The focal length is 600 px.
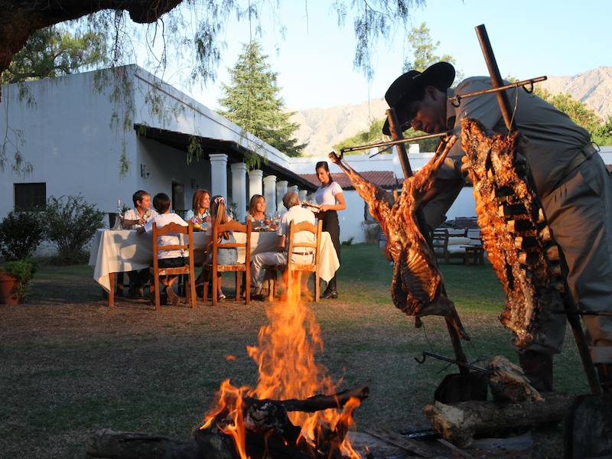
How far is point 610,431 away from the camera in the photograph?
2.25 meters

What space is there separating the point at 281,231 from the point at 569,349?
4509 mm

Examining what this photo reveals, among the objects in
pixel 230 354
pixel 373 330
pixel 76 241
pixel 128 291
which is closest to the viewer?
pixel 230 354

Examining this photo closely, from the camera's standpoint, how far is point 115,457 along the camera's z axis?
2.27 metres

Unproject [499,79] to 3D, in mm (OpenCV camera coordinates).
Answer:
(690, -537, 2139)

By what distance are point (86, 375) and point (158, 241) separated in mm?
3716

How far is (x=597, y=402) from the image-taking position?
2172mm

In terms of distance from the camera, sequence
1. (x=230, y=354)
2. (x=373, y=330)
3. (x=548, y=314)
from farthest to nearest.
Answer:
(x=373, y=330)
(x=230, y=354)
(x=548, y=314)

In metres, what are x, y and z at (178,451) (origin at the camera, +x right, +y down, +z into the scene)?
(-0.45, 0.78, 2.13)

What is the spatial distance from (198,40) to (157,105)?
62.2 inches

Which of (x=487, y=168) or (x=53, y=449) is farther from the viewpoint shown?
(x=53, y=449)

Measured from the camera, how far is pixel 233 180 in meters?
20.2

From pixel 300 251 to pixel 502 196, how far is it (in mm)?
6540

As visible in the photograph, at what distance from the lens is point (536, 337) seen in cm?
215

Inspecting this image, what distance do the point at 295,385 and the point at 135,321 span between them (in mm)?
4468

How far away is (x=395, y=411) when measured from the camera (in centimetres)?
351

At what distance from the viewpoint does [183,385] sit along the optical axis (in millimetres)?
4251

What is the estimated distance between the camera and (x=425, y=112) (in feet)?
9.60

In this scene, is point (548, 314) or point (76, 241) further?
point (76, 241)

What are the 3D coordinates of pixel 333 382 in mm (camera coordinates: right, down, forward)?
(184, 1041, 4091)

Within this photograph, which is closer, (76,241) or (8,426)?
(8,426)

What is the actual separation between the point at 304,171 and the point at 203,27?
31.2m

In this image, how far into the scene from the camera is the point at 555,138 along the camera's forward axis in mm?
2659
